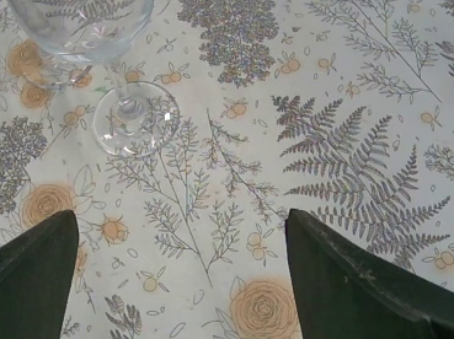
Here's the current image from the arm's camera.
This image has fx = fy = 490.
[INFO] the patterned cloth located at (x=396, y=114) side relative to gripper (left/right): Right.
[INFO] remaining fingertip advance to the patterned cloth: 17.9 cm.
